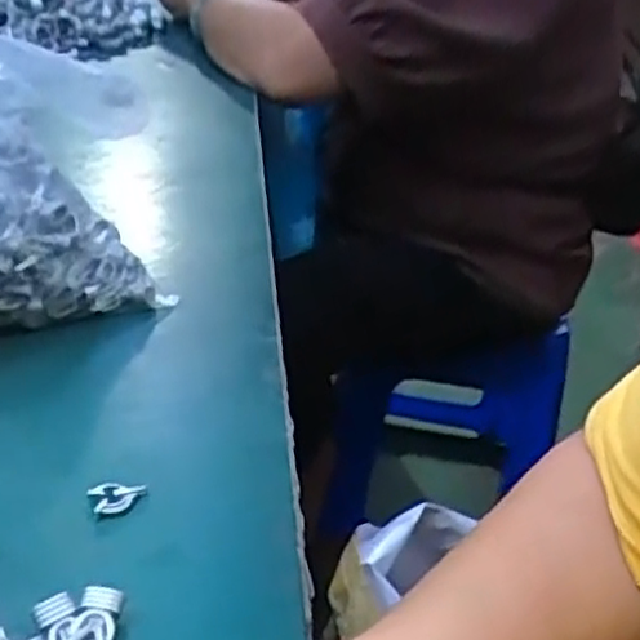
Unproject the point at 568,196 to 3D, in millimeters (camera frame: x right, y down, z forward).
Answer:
(260, -128, 963)

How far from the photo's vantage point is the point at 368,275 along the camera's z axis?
1.038 meters

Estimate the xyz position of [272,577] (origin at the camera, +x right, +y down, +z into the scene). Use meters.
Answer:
(-0.019, 0.102, 0.353)

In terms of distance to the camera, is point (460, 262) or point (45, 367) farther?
point (460, 262)

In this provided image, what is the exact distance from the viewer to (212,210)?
2.057 feet

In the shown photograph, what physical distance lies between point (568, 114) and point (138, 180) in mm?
435

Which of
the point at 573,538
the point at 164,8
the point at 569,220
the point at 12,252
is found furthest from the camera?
the point at 569,220

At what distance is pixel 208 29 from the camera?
2.673 ft

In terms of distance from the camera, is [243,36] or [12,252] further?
[243,36]

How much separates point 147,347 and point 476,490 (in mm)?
1064

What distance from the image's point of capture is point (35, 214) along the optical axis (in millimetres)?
463

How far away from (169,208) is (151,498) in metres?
0.275

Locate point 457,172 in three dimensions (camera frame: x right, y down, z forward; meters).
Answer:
(0.130, -0.140, 0.874)

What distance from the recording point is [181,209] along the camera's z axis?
61.9cm

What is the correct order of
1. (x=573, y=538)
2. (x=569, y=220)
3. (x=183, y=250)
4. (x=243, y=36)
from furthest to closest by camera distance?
(x=569, y=220) > (x=243, y=36) > (x=183, y=250) > (x=573, y=538)

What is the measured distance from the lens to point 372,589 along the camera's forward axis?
56.0 centimetres

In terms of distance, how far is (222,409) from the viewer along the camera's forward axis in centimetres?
45.0

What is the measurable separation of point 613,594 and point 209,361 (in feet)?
0.830

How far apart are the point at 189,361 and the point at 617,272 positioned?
1.575 m

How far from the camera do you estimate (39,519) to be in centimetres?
37.2

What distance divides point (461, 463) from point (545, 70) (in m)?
0.779

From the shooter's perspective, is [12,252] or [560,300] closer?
[12,252]

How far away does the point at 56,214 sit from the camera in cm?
47.3
